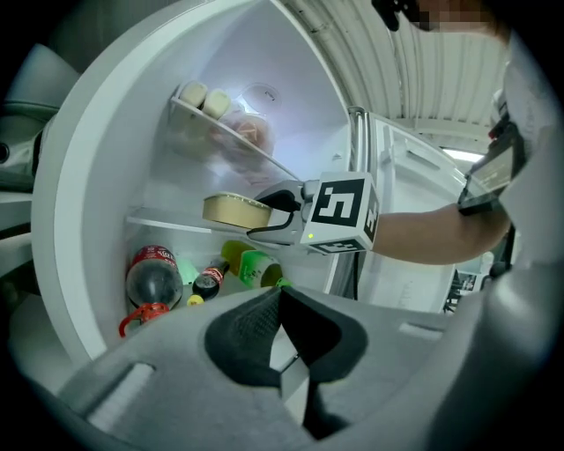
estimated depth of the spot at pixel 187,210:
41 cm
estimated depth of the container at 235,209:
20 cm
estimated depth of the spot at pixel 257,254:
40 cm
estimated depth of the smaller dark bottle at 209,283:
26 cm
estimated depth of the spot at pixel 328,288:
35 cm
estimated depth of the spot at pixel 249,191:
59 cm
